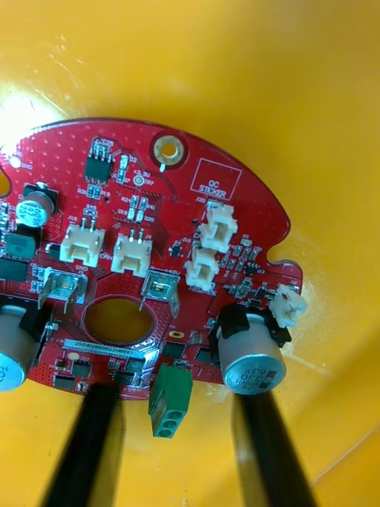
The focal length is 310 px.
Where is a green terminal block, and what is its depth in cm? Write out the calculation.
Pixel: (169, 400)
Edge pixels: (161, 437), (176, 366)
Apparent span = sqrt((176 - 161)^2 + (437 - 366)^2) = 73 px
Real span: about 2.1 cm
Distance from the camera = focal length * real span / apparent span = 310 * 2.1 / 73 = 8.9 cm
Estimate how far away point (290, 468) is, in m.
0.072
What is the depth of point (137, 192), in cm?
6.7
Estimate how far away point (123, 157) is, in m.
0.063
